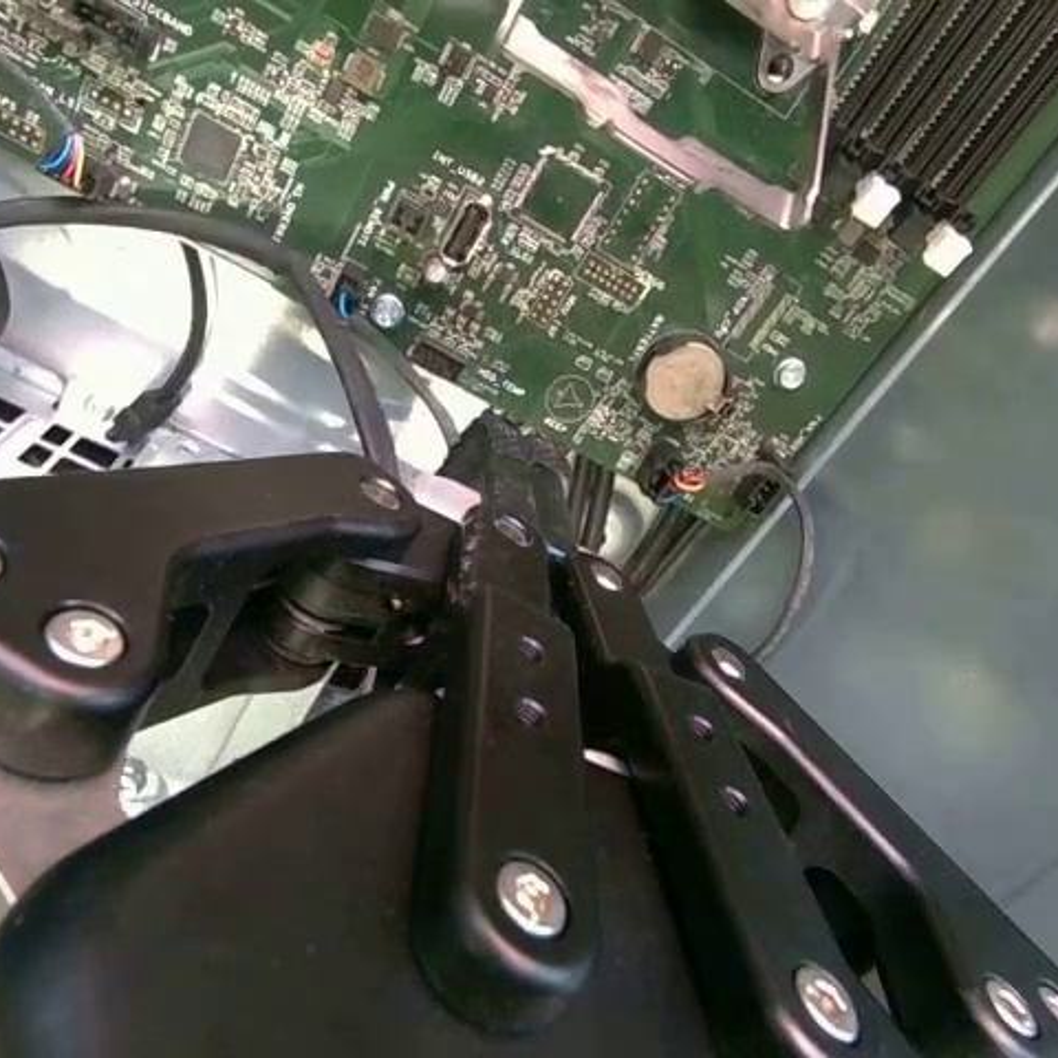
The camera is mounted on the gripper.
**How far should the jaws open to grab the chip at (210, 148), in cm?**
1.1cm.

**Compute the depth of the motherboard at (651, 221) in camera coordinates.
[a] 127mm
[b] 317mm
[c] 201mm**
[c] 201mm

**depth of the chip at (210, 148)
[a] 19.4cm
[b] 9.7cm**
[a] 19.4cm

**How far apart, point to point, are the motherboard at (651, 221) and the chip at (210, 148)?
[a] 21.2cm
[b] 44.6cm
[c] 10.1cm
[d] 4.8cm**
[c] 10.1cm

